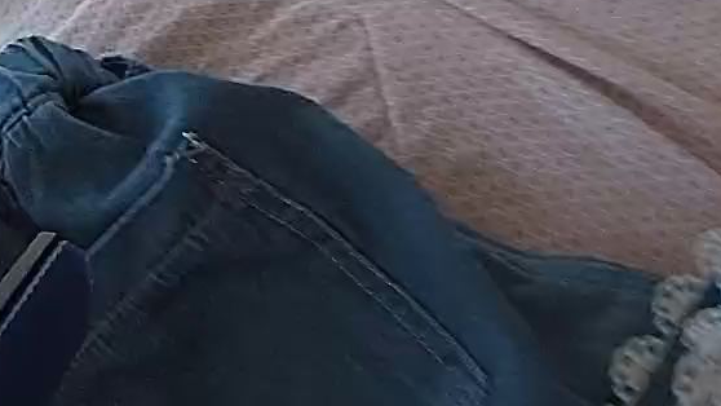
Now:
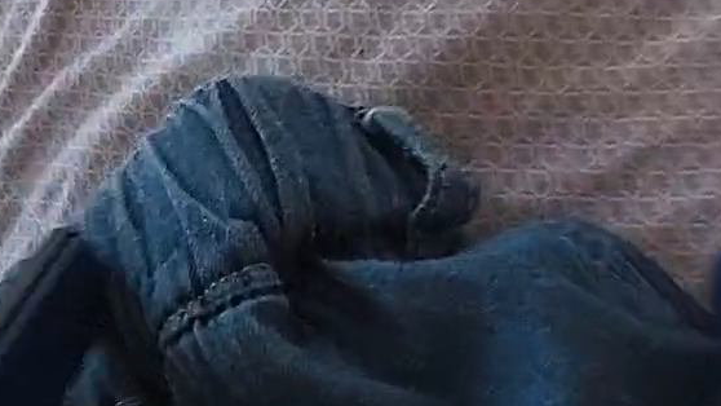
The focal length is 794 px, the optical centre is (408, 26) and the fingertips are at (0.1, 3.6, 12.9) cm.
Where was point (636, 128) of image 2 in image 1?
[256, 67]
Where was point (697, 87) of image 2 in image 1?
[288, 40]
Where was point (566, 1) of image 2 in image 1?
[217, 10]
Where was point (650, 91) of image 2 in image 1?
[263, 47]
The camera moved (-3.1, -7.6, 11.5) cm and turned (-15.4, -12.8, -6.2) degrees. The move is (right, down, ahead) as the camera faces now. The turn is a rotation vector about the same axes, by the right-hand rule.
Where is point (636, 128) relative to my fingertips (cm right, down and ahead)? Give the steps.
Match in image 1: (256, 67)
Lens distortion: small
Corrected for the turn = (256, 67) rotated by (15.4, 12.8, 6.2) degrees = (443, -156)
Parallax in y = -156 − 128 = -284 px
Pixels from centre = -156 − 26 = -182 px
Depth = (focal length × move down − pixels from centre × move ahead) ÷ parallax = (794 × (-7.6) − (-182) × 11.5) ÷ (-284) = (-6034.4 − (-2093)) ÷ (-284) = -3941.4 ÷ (-284) = 13.9 cm
Right of the camera = (x − centre x) × depth ÷ focal length = (636 − 408) × 13.9 ÷ 794 = 4.0 cm
Down from the camera = (y − centre y) × depth ÷ focal length = (128 − 26) × 13.9 ÷ 794 = 1.8 cm
From the fingertips = (right, down, depth) − fingertips = (4.0, 1.8, 13.9) − (0.1, 3.6, 12.9) = (3.9, -1.8, 1.0) cm
Would closing now pinch that exact spot? maybe
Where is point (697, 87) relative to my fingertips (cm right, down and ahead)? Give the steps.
Match in image 1: (288, 40)
Lens distortion: significant, but it mostly cancels in the depth
Corrected for the turn = (288, 40) rotated by (15.4, 12.8, 6.2) degrees = (477, -181)
Parallax in y = -181 − 87 = -268 px
Pixels from centre = -181 − 26 = -207 px
Depth = (focal length × move down − pixels from centre × move ahead) ÷ parallax = (794 × (-7.6) − (-207) × 11.5) ÷ (-268) = (-6034.4 − (-2380.5)) ÷ (-268) = -3653.9 ÷ (-268) = 13.6 cm
Right of the camera ≈ 5.2 cm
Down from the camera ≈ 1.1 cm
From the fingertips = (right, down, depth) − fingertips = (5.2, 1.1, 13.6) − (0.1, 3.6, 12.9) = (5.1, -2.5, 0.7) cm
Would closing now pinch that exact spot? no
